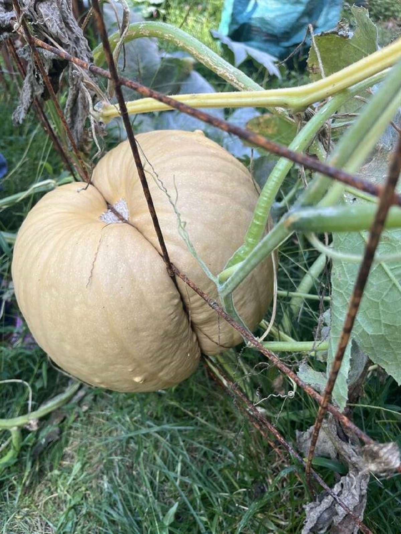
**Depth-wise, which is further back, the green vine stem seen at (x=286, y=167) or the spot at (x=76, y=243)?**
spot at (x=76, y=243)

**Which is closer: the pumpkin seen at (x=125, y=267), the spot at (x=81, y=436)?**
pumpkin seen at (x=125, y=267)

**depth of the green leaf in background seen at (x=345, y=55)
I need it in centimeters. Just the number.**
85.0

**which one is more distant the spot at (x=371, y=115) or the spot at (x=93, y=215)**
spot at (x=93, y=215)

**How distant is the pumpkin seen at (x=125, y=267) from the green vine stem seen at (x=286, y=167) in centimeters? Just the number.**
20.5

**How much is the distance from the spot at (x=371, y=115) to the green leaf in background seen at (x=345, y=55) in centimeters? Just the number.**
34.1

